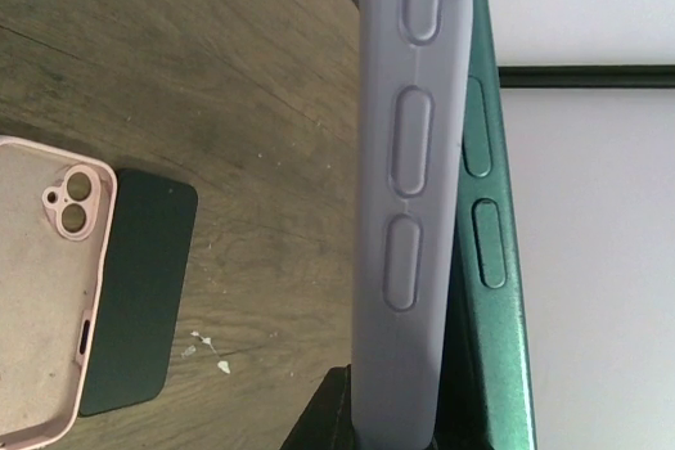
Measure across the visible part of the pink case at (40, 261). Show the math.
Real size ≈ 15.6 cm
Edge pixels: (40, 144), (40, 446)
Size in pixels = 446 − 144 = 302 px
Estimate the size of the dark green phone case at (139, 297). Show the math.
Real size ≈ 14.5 cm
Edge pixels: (121, 406), (160, 177)
Size in pixels = √((160 − 121)² + (406 − 177)²) = 232 px
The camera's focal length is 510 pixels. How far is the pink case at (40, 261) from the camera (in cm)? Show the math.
Depth = focal length × real size ÷ size in pixels = 510 × 15.6 ÷ 302 = 26.3 cm
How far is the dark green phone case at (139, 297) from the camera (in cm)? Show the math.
Depth = focal length × real size ÷ size in pixels = 510 × 14.5 ÷ 232 = 31.9 cm
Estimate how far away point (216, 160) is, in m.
0.390
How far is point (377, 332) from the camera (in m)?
0.062
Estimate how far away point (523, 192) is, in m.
0.824
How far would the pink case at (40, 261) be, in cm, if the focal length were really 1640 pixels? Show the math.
Depth = focal length × real size ÷ size in pixels = 1640 × 15.6 ÷ 302 = 84.7 cm
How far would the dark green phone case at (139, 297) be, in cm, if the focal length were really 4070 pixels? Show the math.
Depth = focal length × real size ÷ size in pixels = 4070 × 14.5 ÷ 232 = 254.4 cm
